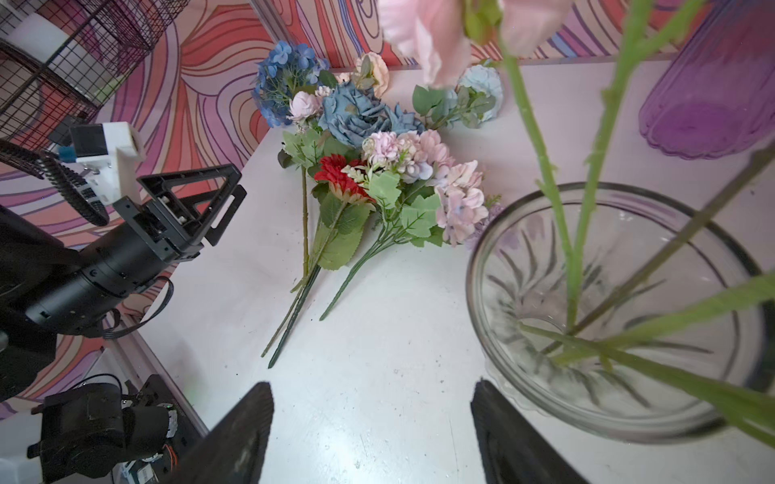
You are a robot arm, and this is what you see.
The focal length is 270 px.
Query: Scanning upward from the bottom edge of the image, which of the red flower at <343, 185> or the vase at <609, 400> do you hit last?
Result: the red flower
Query: With a barrier placed midway between the vase at <609, 400> and the red flower at <343, 185>, which side of it in the image, left or right, would the arm reach to grab the vase at <609, 400>?
Result: right
Query: If grasping right here misses the vase at <609, 400>, was the gripper too far to the left or right in the camera view?
Result: left
Query: If the gripper always grabs whichever remaining object is closest to the camera, would it grab the red flower at <343, 185> earlier than the vase at <609, 400>?
Result: no
